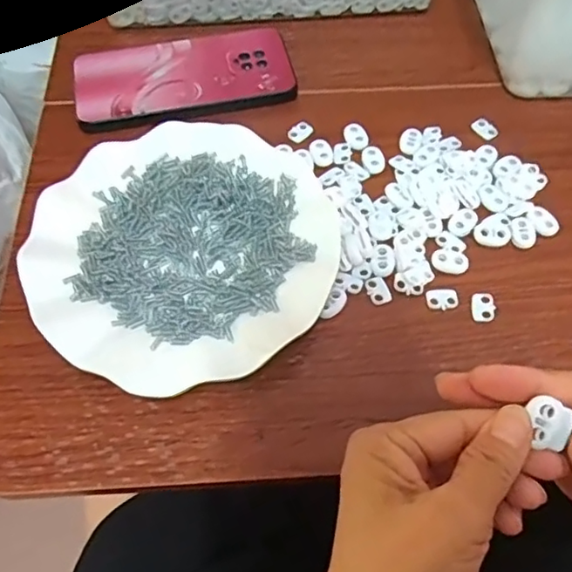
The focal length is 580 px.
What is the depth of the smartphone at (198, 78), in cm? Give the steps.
Opposite edges: (74, 96), (291, 63)
Actual size across the view ~ 16.9 cm
Size in pixels = sqrt((291 - 74)**2 + (96 - 63)**2) = 219 px
Distance from the camera = focal length * actual size / size in pixels = 580 * 16.9 / 219 = 44.8 cm
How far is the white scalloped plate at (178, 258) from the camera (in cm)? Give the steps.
Opposite edges: (16, 258), (339, 258)
Actual size across the view ~ 20.1 cm
Size in pixels = 339 - 16 = 323 px
Distance from the camera = focal length * actual size / size in pixels = 580 * 20.1 / 323 = 36.1 cm
